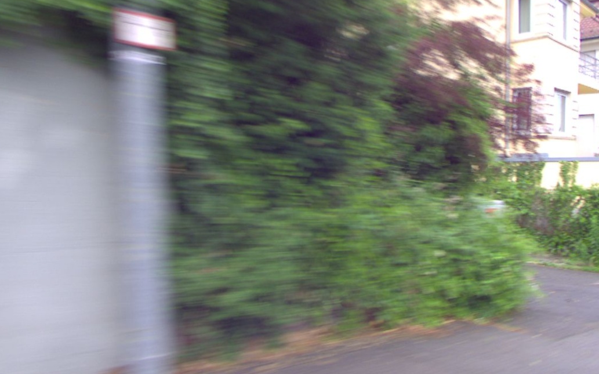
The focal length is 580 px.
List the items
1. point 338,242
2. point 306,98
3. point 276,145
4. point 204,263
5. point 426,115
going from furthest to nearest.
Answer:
point 426,115, point 338,242, point 276,145, point 306,98, point 204,263

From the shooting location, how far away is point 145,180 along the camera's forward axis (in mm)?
3664

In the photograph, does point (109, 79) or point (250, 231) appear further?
point (250, 231)

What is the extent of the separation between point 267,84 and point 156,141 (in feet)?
4.22

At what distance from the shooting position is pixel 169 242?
13.8ft

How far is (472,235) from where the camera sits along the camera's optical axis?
21.6 ft

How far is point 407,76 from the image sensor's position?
807 centimetres

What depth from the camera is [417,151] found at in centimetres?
806

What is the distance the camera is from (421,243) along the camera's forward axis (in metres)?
6.93

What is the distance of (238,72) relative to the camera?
14.9 feet

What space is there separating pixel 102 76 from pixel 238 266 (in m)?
1.64

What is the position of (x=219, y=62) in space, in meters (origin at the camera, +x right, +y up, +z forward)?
(-0.60, 0.89, 4.29)

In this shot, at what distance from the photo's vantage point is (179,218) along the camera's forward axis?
4252 mm

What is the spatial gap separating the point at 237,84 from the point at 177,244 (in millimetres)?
1340

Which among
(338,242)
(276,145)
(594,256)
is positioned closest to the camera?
(276,145)

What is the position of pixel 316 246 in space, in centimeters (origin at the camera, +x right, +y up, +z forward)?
(15, -52, 526)

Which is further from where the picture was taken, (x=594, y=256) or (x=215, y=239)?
(x=594, y=256)

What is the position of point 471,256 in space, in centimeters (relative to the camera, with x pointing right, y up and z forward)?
(197, -77, 667)

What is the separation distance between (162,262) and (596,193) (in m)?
12.9

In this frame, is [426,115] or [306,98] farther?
[426,115]

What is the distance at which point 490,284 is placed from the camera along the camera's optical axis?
6.39m

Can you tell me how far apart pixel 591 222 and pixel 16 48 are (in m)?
13.7

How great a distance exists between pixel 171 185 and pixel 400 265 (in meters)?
2.88
